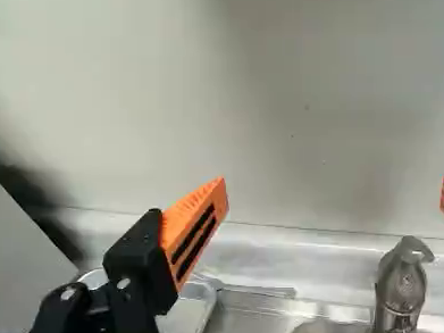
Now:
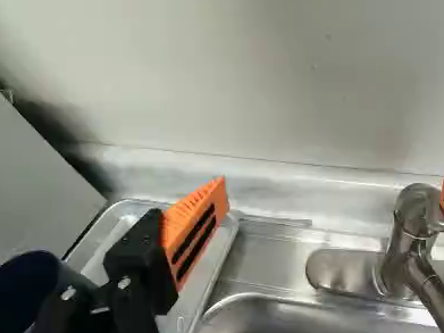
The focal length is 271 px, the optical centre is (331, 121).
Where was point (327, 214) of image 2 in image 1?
[310, 282]
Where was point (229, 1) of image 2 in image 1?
[215, 78]
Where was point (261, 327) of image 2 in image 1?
out of view
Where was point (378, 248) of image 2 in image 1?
[365, 319]
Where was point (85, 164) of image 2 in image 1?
[59, 229]
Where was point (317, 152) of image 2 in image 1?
[300, 216]
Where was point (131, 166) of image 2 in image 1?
[106, 231]
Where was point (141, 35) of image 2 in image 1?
[128, 106]
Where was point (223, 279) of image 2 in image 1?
out of view
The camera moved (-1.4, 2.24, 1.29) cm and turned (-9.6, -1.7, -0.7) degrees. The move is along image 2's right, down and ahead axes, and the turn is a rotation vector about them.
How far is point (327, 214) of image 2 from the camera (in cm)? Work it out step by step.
Same point in image 1: (310, 282)
Lens distortion: small
Without the rotation = (310, 282) rotated by (9.6, 1.7, 0.7) degrees = (318, 225)
Disparity in y = 225 - 214 = 11 px
Pixels from centre = 225 - 121 = 104 px
Depth = (focal length * move down - pixels from centre * move ahead) / disparity = (271 * 2.24 - 104 * 1.29) / 11 = (607.04 - 134.16) / 11 = 472.88 / 11 = 43.0 cm
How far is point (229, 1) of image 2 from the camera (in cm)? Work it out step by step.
Same point in image 1: (215, 78)
Lens distortion: small
Without the rotation = (215, 78) rotated by (9.6, 1.7, 0.7) degrees = (221, 29)
Disparity in y = 29 - 1 = 28 px
Pixels from centre = 29 - 121 = -92 px
Depth = (focal length * move down - pixels from centre * move ahead) / disparity = (271 * 2.24 - (-92) * 1.29) / 28 = (607.04 - (-118.68)) / 28 = 725.72 / 28 = 25.9 cm
